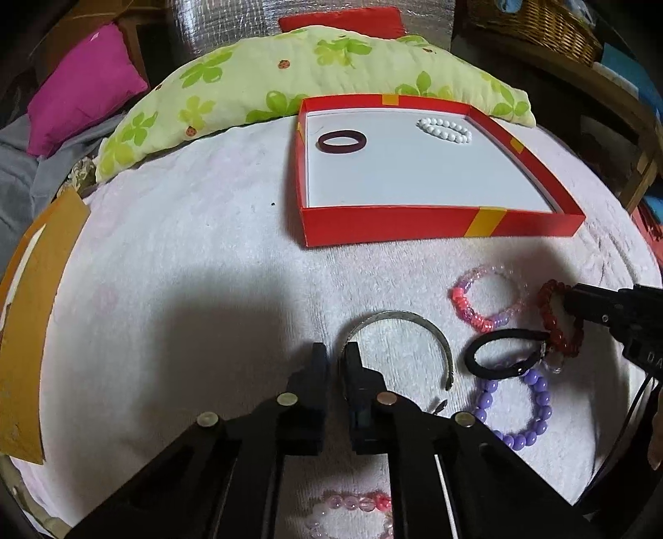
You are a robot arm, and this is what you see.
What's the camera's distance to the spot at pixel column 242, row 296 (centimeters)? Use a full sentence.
Measured from the camera, the spot at pixel column 242, row 296 is 15.0 cm away.
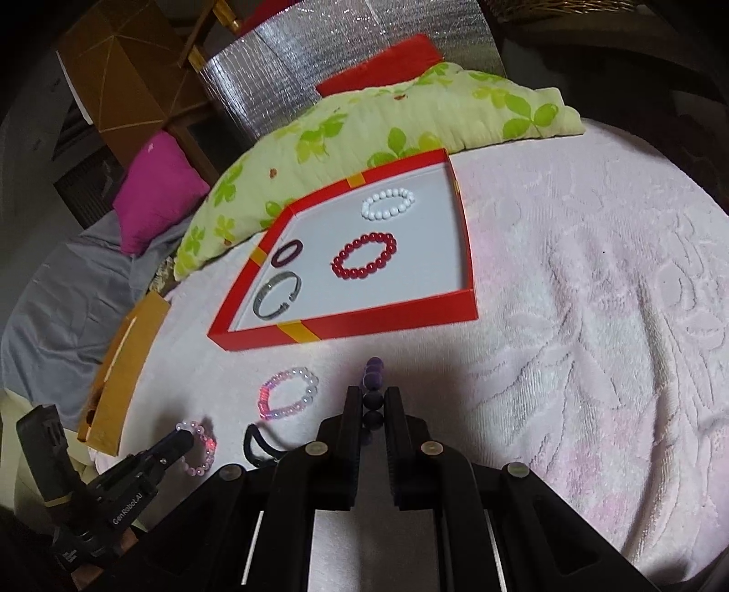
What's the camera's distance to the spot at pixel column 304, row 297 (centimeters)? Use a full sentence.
Measured from the camera, the spot at pixel column 304, row 297 is 27.3 cm away.
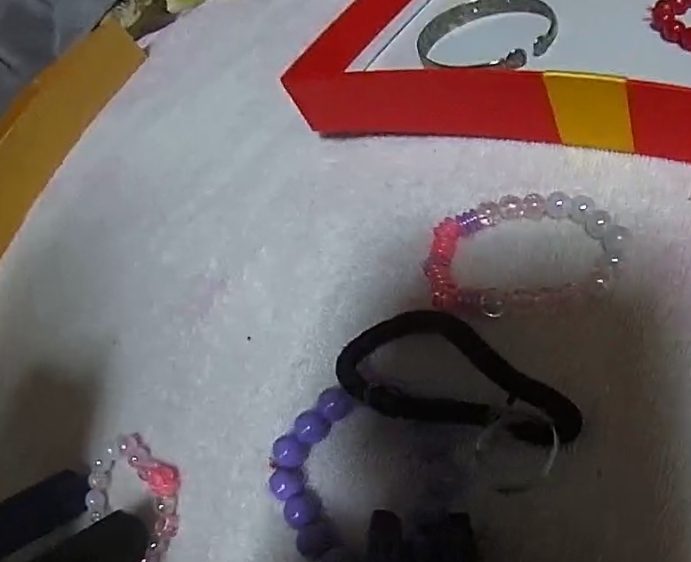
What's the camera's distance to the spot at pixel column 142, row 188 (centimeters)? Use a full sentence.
Measured from the camera, the spot at pixel column 142, row 188 is 29.8 cm away.
